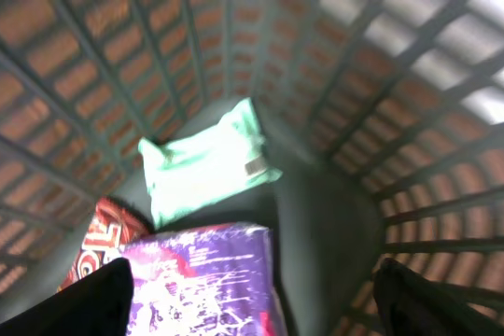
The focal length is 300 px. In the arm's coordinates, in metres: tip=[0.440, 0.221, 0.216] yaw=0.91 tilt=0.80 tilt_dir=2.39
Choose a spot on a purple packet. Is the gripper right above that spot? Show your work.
Purple packet: pixel (204, 294)
Going straight down, the gripper lands at: (234, 275)
Error right in the image ≈ -0.020 m
Error up in the image ≈ -0.013 m
Image right, in the arm's axes = (cos(yaw), sin(yaw)) = (cos(0.91), sin(0.91)) = (0.614, 0.790)
Image up, in the arm's axes = (-sin(yaw), cos(yaw)) = (-0.790, 0.614)
Move = error right · image right + error up · image up = -0.020 · (0.614, 0.790) + (-0.013) · (-0.790, 0.614) = (-0.002, -0.024) m
Target = tip + move = (0.440, 0.221) + (-0.002, -0.024) = (0.438, 0.197) m
Distance to move = √((-0.002)² + (-0.024)²) = 0.024 m
Lined up (within 0.02 m)? 0.024 ≥ 0.02, so no
